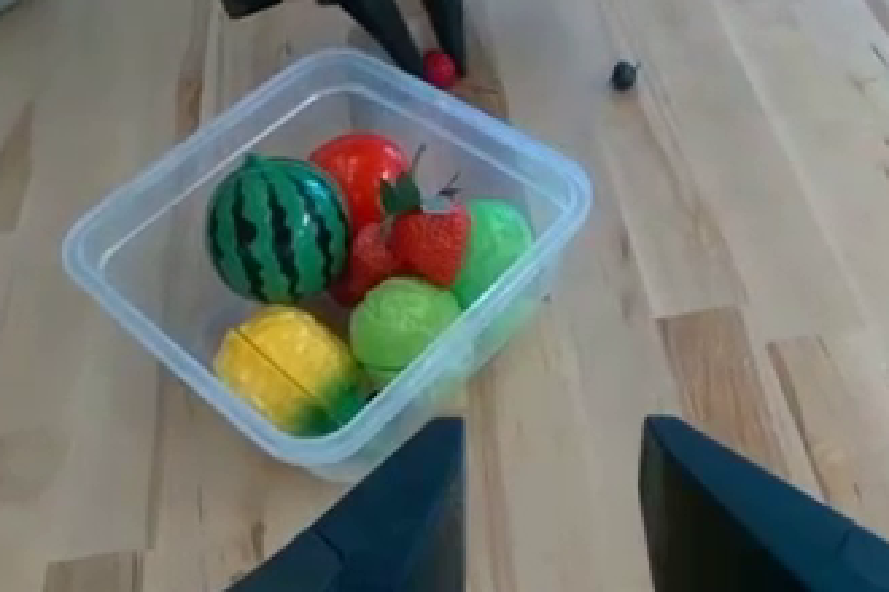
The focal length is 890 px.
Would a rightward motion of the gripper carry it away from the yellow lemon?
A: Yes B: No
A
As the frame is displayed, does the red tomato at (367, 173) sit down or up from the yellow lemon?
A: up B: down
A
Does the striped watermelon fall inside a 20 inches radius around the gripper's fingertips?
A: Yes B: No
A
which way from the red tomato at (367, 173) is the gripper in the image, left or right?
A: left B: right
B
